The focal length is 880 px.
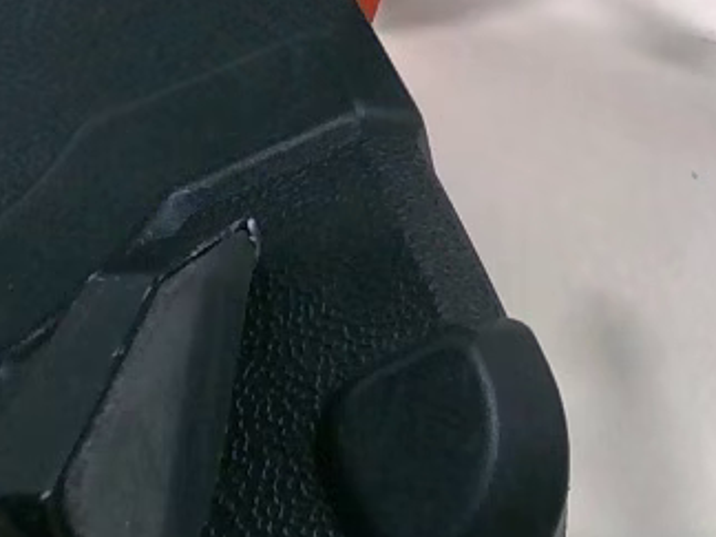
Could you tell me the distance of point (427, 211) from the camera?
109 millimetres

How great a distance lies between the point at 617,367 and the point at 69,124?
9.7 cm

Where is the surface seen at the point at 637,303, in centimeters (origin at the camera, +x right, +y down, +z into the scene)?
(5.1, 0.7, 15.6)

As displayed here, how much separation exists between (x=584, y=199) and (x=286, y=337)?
0.281 feet

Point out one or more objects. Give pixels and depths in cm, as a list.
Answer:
- case (36, 49): 12.5 cm

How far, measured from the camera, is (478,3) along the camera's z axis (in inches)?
7.57

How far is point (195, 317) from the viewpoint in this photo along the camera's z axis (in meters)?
0.088

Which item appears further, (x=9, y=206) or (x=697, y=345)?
(x=697, y=345)

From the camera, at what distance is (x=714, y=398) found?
0.480 feet

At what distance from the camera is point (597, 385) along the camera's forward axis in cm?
15.0

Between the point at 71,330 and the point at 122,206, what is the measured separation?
38mm

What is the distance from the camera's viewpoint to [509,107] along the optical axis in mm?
179

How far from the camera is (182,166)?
0.115 metres

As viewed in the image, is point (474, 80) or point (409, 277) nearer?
point (409, 277)

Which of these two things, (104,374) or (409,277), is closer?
(104,374)

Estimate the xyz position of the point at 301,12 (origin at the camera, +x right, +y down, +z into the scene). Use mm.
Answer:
(-8, -37, 126)

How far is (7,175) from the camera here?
116mm
